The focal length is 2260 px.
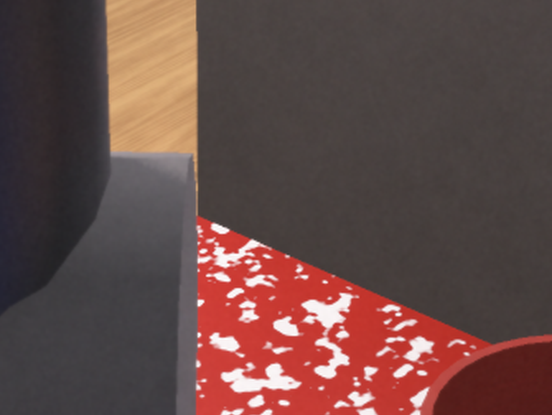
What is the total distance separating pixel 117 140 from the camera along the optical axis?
247.3cm

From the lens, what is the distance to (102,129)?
0.477 meters

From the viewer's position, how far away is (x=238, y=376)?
30.30 inches

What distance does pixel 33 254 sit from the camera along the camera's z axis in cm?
46.1
